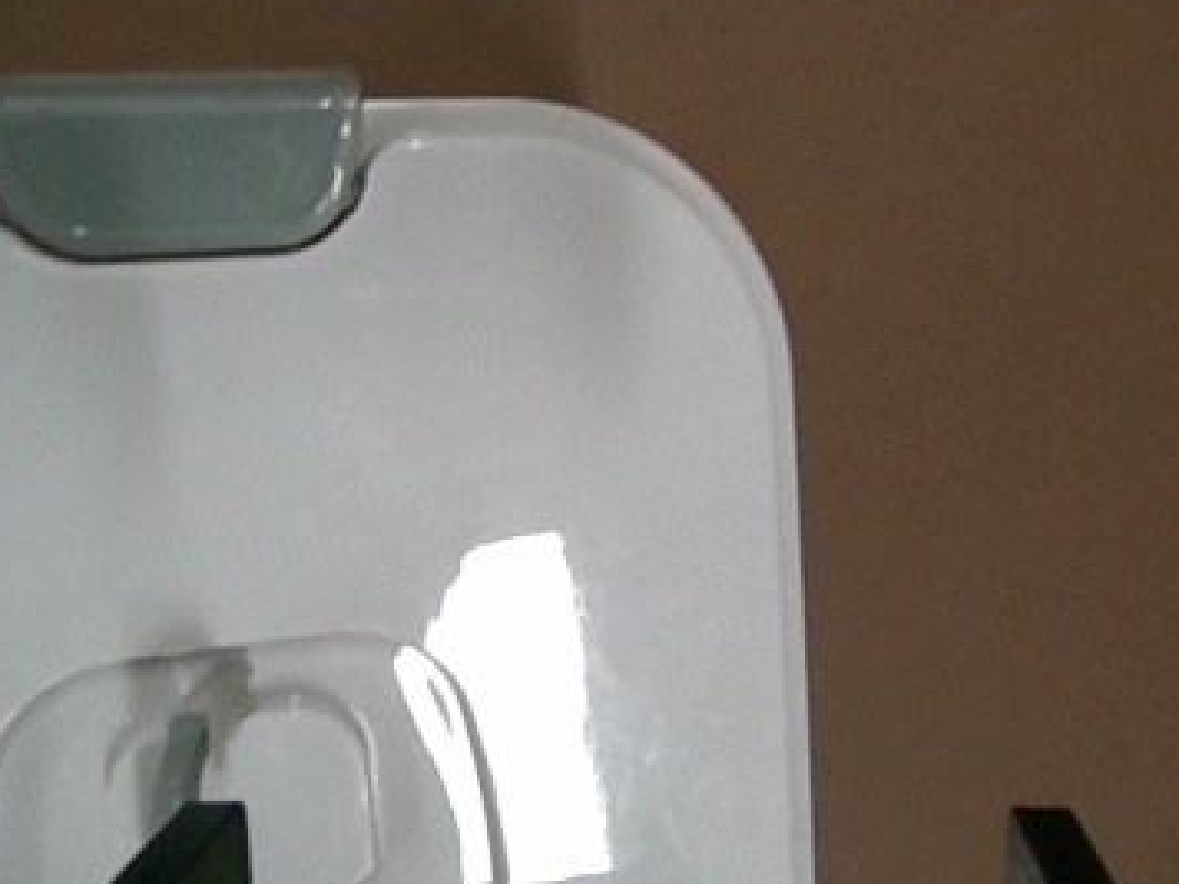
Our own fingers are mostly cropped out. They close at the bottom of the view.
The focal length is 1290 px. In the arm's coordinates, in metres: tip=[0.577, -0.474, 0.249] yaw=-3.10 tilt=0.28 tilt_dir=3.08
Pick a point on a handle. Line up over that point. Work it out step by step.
Handle: at (170, 167)
Spot straight below the gripper: (522, 644)
Error right in the picture ≈ -0.059 m
Error up in the picture ≈ 0.095 m
Picture right, in the arm's axes = (cos(yaw), sin(yaw)) = (cos(-3.10), sin(-3.10)) = (-0.999, -0.042)
Picture up, in the arm's axes = (-sin(yaw), cos(yaw)) = (0.042, -0.999)
Move = error right · picture right + error up · picture up = -0.059 · (-0.999, -0.042) + 0.095 · (0.042, -0.999) = (0.063, -0.092) m
Goal = tip + move = (0.577, -0.474) + (0.063, -0.092) = (0.640, -0.566) m
Distance to move = √(0.063² + (-0.092)²) = 0.112 m
Lined up already (within 0.02 m)? 0.112 ≥ 0.02, so no
